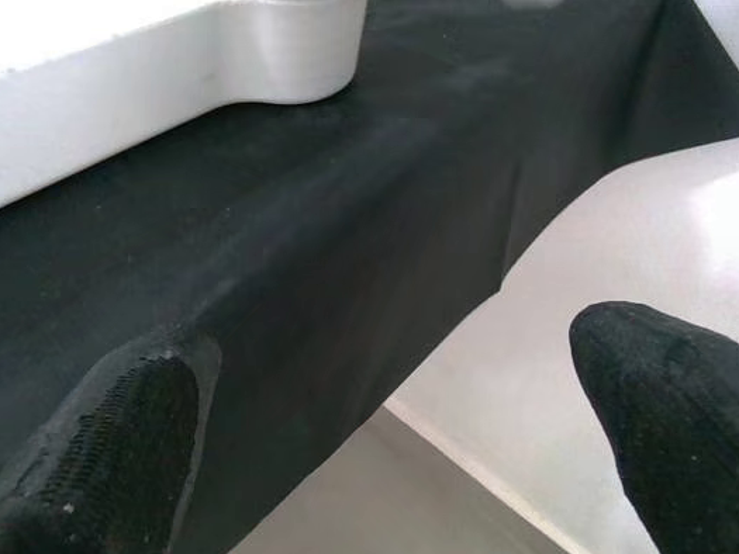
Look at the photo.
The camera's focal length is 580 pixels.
Tell me which of point <569, 518> and point <178, 370> sits nearer to the lens.
Answer: point <178, 370>
What's the spatial distance between point <710, 270> and point <178, 370>? Round it.
Answer: 19 in
Determine whether point <476, 473> or point <674, 242> is closer to the camera.
Answer: point <674, 242>
Which one is closer up, point <710, 270> or point <639, 439>?
Answer: point <639, 439>
Measure the straight-line distance from point <476, 473> to point <718, 398>. Round it.
Answer: 32 in
what depth is point <718, 398> at
Round it.
Answer: 3 in
